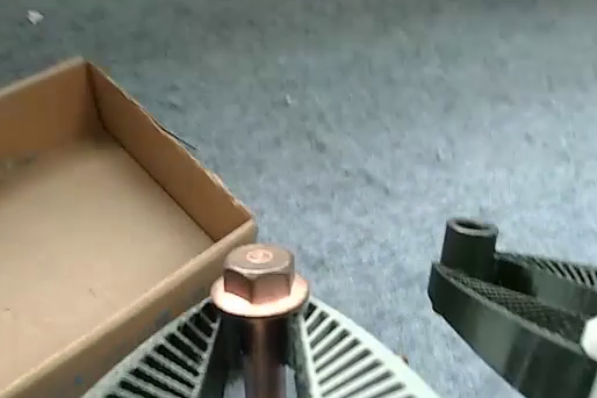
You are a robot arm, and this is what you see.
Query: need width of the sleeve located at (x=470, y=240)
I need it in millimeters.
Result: 19
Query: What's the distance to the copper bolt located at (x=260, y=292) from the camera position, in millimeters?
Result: 117
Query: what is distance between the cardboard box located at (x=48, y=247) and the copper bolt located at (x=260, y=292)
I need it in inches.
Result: 8.5
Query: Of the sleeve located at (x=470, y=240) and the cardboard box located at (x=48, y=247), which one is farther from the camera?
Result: cardboard box
